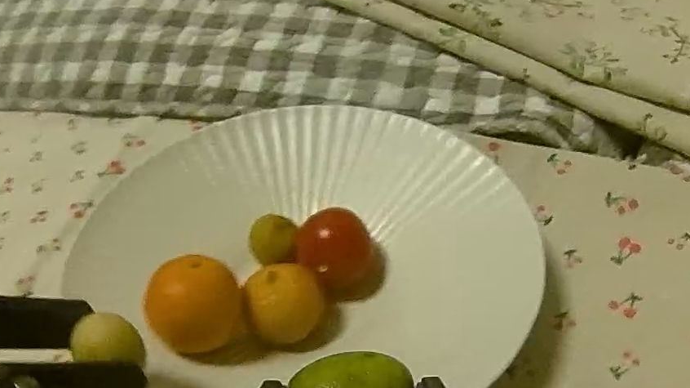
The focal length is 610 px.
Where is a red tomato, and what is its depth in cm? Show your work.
Pixel: (333, 249)
Endpoints: (306, 220), (367, 274)
Size in pixels = sqrt((367 - 306)**2 + (274 - 220)**2) = 81 px
Actual size ~ 3.6 cm
Distance from the camera = focal length * actual size / size in pixels = 610 * 3.6 / 81 = 27.1 cm
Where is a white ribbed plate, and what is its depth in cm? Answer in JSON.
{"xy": [435, 189], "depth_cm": 29.5}
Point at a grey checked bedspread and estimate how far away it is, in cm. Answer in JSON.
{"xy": [156, 10], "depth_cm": 41.6}
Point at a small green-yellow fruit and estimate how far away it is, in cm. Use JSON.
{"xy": [270, 236], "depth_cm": 28.1}
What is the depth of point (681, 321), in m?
0.243
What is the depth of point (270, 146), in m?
0.324
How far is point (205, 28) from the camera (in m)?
0.403
